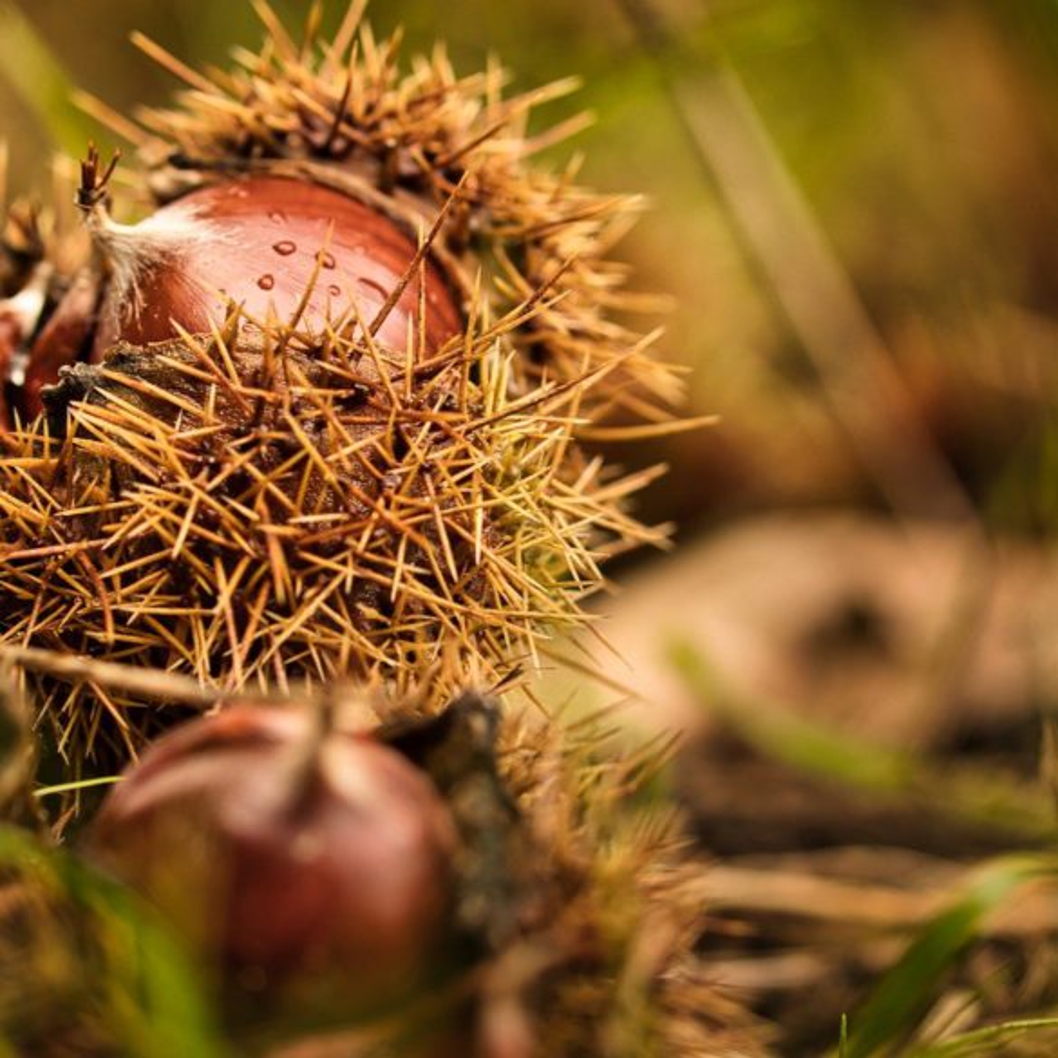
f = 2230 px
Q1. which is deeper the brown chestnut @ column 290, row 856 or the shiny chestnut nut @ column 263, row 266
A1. The shiny chestnut nut

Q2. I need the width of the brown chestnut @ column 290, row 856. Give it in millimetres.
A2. 23 mm

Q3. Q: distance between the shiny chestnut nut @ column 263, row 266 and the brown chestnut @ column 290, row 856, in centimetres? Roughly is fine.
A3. 6 cm

